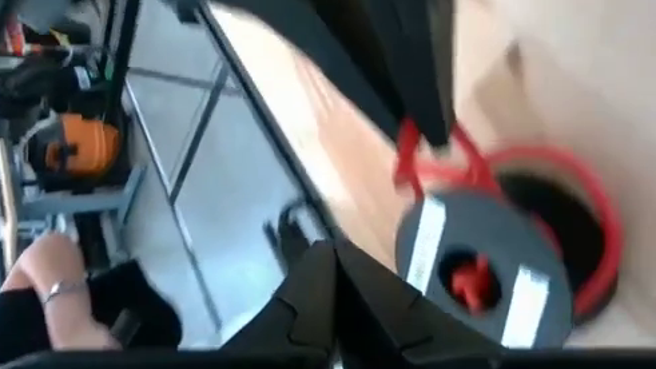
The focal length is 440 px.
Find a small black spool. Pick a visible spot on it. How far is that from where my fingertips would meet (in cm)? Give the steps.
Where the fingertips would meet: at (336, 261), depth ≈ 10.9 cm
Small black spool: at (460, 225), depth ≈ 15.0 cm
Forward = object depth - fingertip depth = 15.0 - 10.9 = 4.1 cm
Right of the fingertips ≈ 4.7 cm
Down from the fingertips ≈ -0.5 cm
Distance = sqrt(forward^2 + right^2 + down^2) = sqrt(4.1^2 + 4.7^2 + (-0.5)^2) = 6.3 cm
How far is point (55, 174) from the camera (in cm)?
285.9
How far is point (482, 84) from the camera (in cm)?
18.3
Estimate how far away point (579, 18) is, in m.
0.152
